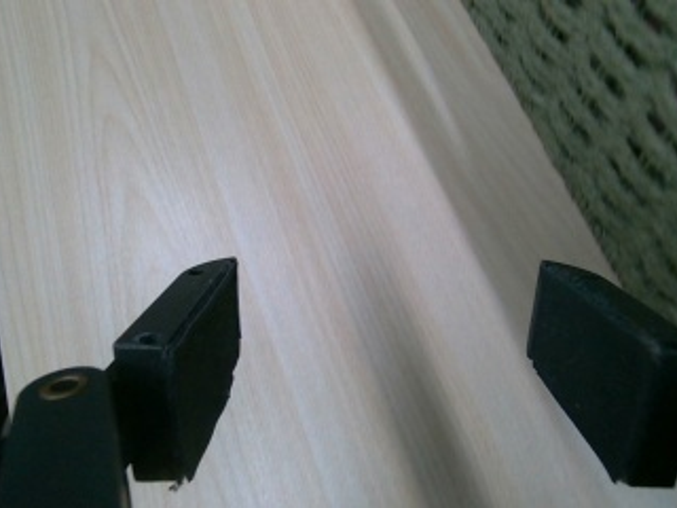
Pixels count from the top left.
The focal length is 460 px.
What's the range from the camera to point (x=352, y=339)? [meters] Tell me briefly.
In this image, the depth of point (x=352, y=339) is roughly 0.169 m.
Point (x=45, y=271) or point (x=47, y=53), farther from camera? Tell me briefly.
Given point (x=45, y=271) and point (x=47, y=53), the farther one from the lens is point (x=47, y=53).
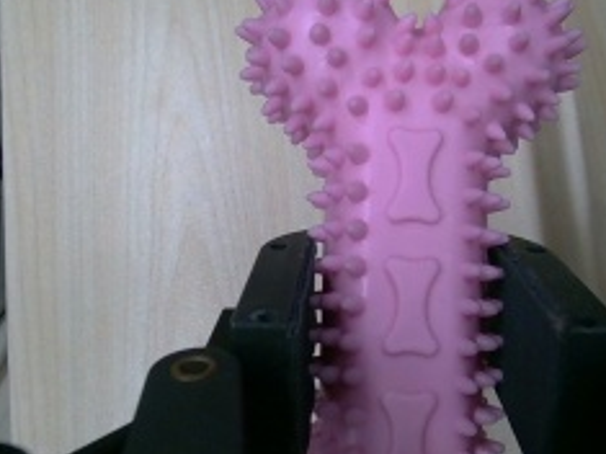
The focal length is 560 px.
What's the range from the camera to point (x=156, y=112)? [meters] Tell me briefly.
In this image, the depth of point (x=156, y=112) is roughly 0.212 m.
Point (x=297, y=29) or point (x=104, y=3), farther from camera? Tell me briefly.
Given point (x=297, y=29) and point (x=104, y=3), the farther one from the lens is point (x=104, y=3).
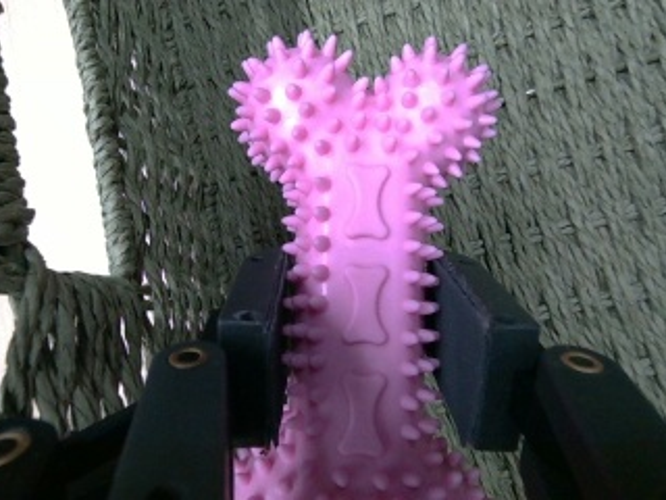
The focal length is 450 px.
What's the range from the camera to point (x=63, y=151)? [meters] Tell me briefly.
In this image, the depth of point (x=63, y=151) is roughly 0.198 m.
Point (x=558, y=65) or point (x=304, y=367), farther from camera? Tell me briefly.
Given point (x=558, y=65) and point (x=304, y=367), the farther one from the lens is point (x=558, y=65).
